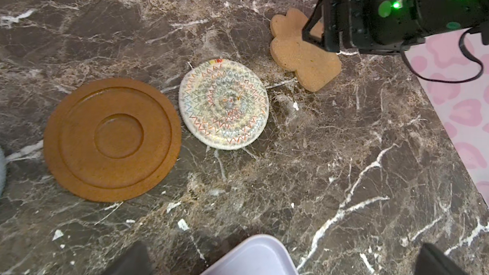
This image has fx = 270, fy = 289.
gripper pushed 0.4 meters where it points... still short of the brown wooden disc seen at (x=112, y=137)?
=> No.
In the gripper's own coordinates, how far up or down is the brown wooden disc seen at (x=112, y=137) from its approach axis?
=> For the arm to point straight at the brown wooden disc seen at (x=112, y=137), its up/down shift in the gripper's own frame is 0.053 meters down.
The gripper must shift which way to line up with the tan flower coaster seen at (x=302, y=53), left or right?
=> Aligning the TCP with the tan flower coaster seen at (x=302, y=53) requires a shift to the right.
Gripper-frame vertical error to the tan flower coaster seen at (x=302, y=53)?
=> The gripper's vertical error to the tan flower coaster seen at (x=302, y=53), expressed in its own frame, is 0.031 meters down.
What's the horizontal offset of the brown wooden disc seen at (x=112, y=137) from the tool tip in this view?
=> Measured sideways from the fingers, the position of the brown wooden disc seen at (x=112, y=137) is 0.153 meters left.
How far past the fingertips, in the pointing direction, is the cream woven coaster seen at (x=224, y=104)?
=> To be level with the cream woven coaster seen at (x=224, y=104), the gripper must still advance 0.222 meters.
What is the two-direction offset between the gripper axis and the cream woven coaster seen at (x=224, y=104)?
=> The sideways and vertical offset from the gripper's axis to the cream woven coaster seen at (x=224, y=104) is 0.062 meters left and 0.056 meters down.
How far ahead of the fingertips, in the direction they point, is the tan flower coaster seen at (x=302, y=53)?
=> In the pointing direction, the distance still to close between the jaws and the tan flower coaster seen at (x=302, y=53) is 0.324 meters.
